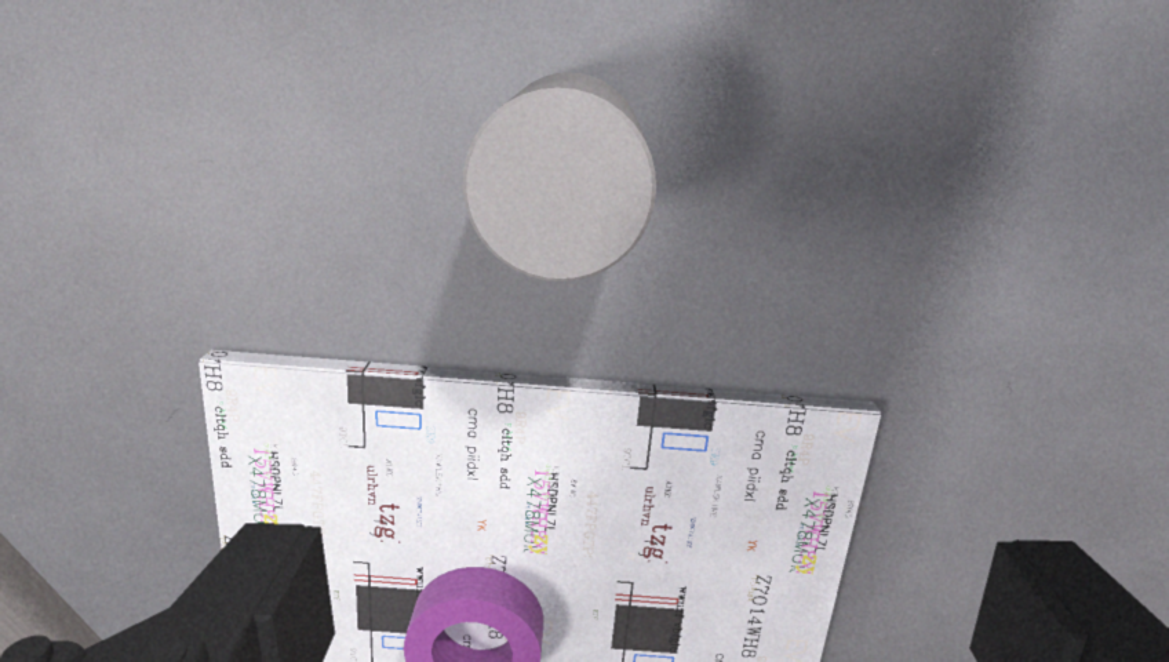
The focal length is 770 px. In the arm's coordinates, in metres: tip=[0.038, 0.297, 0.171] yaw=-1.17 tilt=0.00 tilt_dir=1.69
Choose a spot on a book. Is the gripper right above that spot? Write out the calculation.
Book: at (549, 501)
Spot straight below the gripper: (622, 262)
Error right in the picture ≈ -0.025 m
Error up in the picture ≈ -0.093 m
Picture right, in the arm's axes = (cos(yaw), sin(yaw)) = (cos(-1.17), sin(-1.17)) = (0.390, -0.921)
Picture up, in the arm's axes = (-sin(yaw), cos(yaw)) = (0.921, 0.390)
Move = error right × picture right + error up × picture up = -0.025 × (0.390, -0.921) + (-0.093) × (0.921, 0.390) = (-0.095, -0.013) m
Goal = tip + move = (0.038, 0.297) + (-0.095, -0.013) = (-0.057, 0.284) m
Distance to move = √((-0.095)² + (-0.013)²) = 0.096 m
Lined up (within 0.02 m)? 0.096 ≥ 0.02, so no
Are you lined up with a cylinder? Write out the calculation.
Cylinder: at (560, 179)
Spot straight below the gripper: (622, 262)
Error right in the picture ≈ -0.018 m
Error up in the picture ≈ 0.041 m
Picture right, in the arm's axes = (cos(yaw), sin(yaw)) = (cos(-1.17), sin(-1.17)) = (0.390, -0.921)
Picture up, in the arm's axes = (-sin(yaw), cos(yaw)) = (0.921, 0.390)
Move = error right × picture right + error up × picture up = -0.018 × (0.390, -0.921) + 0.041 × (0.921, 0.390) = (0.031, 0.033) m
Goal = tip + move = (0.038, 0.297) + (0.031, 0.033) = (0.069, 0.330) m
Distance to move = √(0.031² + 0.033²) = 0.045 m
Lined up (within 0.02 m)? 0.045 ≥ 0.02, so no
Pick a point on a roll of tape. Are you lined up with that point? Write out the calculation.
Roll of tape: at (479, 604)
Spot straight below the gripper: (622, 262)
Error right in the picture ≈ -0.051 m
Error up in the picture ≈ -0.128 m
Picture right, in the arm's axes = (cos(yaw), sin(yaw)) = (cos(-1.17), sin(-1.17)) = (0.390, -0.921)
Picture up, in the arm's axes = (-sin(yaw), cos(yaw)) = (0.921, 0.390)
Move = error right × picture right + error up × picture up = -0.051 × (0.390, -0.921) + (-0.128) × (0.921, 0.390) = (-0.138, -0.003) m
Goal = tip + move = (0.038, 0.297) + (-0.138, -0.003) = (-0.100, 0.294) m
Distance to move = √((-0.138)² + (-0.003)²) = 0.138 m
Lined up (within 0.02 m)? 0.138 ≥ 0.02, so no
